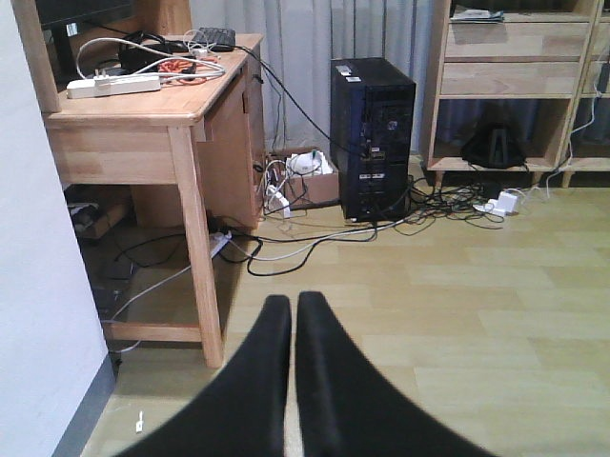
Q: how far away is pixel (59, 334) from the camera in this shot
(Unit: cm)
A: ~102 cm
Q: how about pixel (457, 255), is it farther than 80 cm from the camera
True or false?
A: true
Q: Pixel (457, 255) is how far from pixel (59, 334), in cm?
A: ~138 cm
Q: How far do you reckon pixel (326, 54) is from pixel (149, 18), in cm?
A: ~88 cm
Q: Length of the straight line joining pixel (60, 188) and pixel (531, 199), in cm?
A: ~200 cm
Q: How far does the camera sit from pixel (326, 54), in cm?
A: ~234 cm
